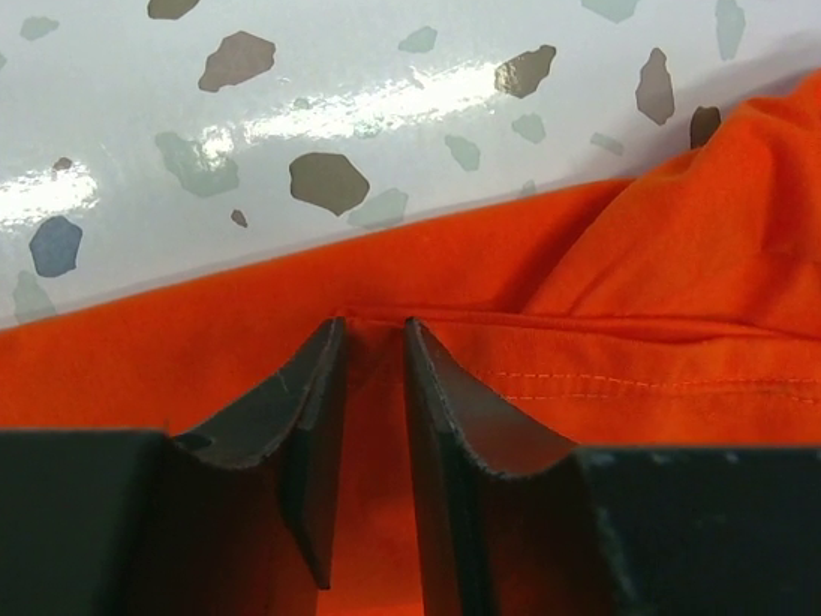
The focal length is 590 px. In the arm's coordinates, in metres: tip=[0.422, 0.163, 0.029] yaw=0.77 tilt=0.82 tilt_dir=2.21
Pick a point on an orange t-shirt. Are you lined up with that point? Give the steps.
Orange t-shirt: at (664, 308)
Where the gripper would land if it went straight down: (371, 333)
Error right in the image ≈ 0.077 m
Error up in the image ≈ 0.006 m
Image right, in the arm's axes = (cos(yaw), sin(yaw)) = (cos(0.77), sin(0.77)) = (0.718, 0.696)
Image up, in the arm's axes = (-sin(yaw), cos(yaw)) = (-0.696, 0.718)
Move = error right · image right + error up · image up = 0.077 · (0.718, 0.696) + 0.006 · (-0.696, 0.718) = (0.051, 0.058) m
Goal = tip + move = (0.422, 0.163) + (0.051, 0.058) = (0.473, 0.221) m
Length of the move = √(0.051² + 0.058²) = 0.077 m
Lined up (within 0.02 m)? 0.077 ≥ 0.02, so no
